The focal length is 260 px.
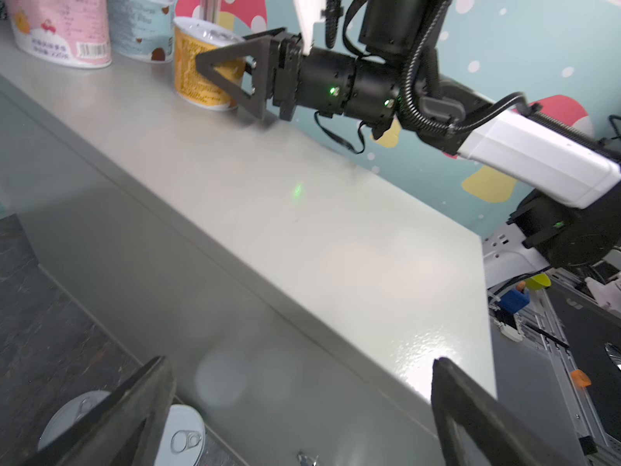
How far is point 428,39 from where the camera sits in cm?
23.5

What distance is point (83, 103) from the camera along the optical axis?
206 millimetres

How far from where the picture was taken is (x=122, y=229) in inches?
8.48

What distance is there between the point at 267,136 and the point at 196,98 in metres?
0.084

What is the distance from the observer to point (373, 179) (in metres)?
0.298

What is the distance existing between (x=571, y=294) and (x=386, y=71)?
4.085 feet

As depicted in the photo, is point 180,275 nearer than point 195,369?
Yes

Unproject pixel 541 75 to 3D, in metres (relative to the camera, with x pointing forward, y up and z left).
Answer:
(0.518, 0.287, -0.448)

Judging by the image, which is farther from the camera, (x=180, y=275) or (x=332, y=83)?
(x=332, y=83)

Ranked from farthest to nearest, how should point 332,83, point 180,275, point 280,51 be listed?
1. point 332,83
2. point 280,51
3. point 180,275

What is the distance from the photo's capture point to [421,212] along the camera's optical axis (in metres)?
0.284

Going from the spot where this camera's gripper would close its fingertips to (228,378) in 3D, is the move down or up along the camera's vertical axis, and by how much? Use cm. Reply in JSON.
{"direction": "down", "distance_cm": 8.3}

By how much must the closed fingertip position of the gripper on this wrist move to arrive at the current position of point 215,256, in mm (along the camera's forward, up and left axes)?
(73, 34, 57)

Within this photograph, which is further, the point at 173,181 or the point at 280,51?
the point at 280,51

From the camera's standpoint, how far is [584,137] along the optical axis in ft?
0.993

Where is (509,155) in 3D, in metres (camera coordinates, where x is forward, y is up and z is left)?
(0.304, 0.083, -0.226)

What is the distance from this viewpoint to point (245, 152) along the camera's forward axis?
0.794ft

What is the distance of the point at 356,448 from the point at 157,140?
270 mm

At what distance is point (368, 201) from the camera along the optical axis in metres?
0.260

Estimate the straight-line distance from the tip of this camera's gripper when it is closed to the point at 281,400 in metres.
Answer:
0.150

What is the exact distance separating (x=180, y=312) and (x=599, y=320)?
1.372 metres

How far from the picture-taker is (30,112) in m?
0.199

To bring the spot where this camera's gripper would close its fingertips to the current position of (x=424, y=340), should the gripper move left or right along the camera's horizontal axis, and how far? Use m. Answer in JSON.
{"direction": "right", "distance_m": 0.075}

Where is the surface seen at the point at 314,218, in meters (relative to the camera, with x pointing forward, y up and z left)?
(0.211, 0.011, -0.003)

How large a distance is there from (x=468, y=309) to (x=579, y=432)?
2.352 feet

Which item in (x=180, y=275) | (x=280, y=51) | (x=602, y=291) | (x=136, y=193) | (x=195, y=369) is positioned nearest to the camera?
(x=136, y=193)

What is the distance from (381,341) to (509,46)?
63.7 centimetres
